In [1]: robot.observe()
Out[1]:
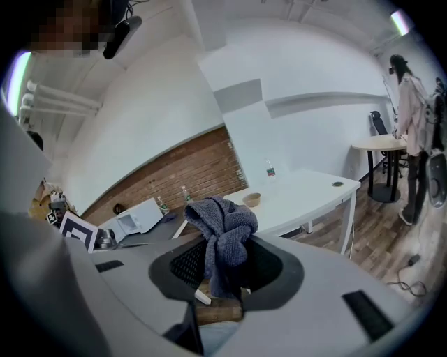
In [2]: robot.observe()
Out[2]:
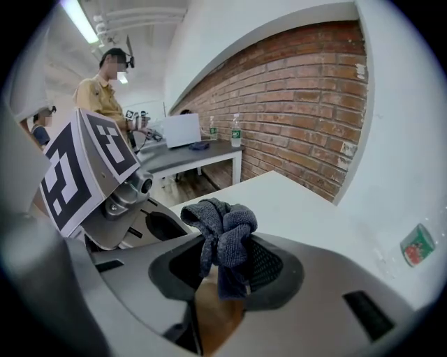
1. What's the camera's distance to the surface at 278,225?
19.7 centimeters
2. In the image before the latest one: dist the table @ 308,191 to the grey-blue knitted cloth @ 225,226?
59.4 centimeters
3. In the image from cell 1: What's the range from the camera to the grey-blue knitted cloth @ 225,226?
9.4 centimeters
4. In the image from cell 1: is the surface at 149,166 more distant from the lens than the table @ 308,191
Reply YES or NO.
YES
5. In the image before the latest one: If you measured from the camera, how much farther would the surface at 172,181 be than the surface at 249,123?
30.7 centimeters
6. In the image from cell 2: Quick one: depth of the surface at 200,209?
9.9 centimeters
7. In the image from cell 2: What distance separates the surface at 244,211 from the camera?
9.7 centimeters
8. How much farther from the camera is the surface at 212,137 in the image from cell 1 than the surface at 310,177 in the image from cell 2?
65.5 centimeters
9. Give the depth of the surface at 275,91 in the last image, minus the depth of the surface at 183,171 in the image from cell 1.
-72.9 centimeters
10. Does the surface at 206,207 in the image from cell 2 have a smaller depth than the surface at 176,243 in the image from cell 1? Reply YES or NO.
NO
